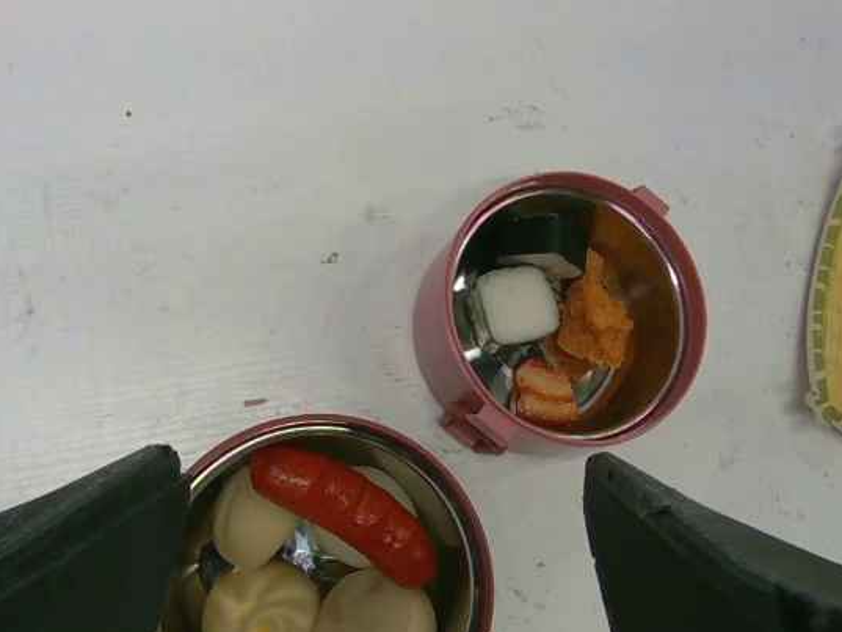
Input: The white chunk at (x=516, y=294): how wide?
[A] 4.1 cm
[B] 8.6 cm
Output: A
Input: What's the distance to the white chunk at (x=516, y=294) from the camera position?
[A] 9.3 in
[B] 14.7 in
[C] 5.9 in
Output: B
